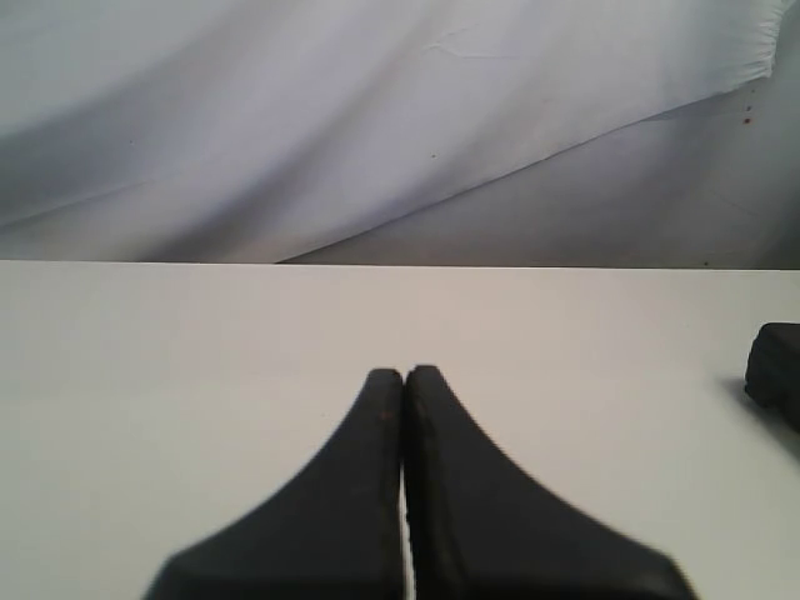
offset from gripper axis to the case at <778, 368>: right: 278 millimeters, down: 155 millimeters
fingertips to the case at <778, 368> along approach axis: 303 millimeters
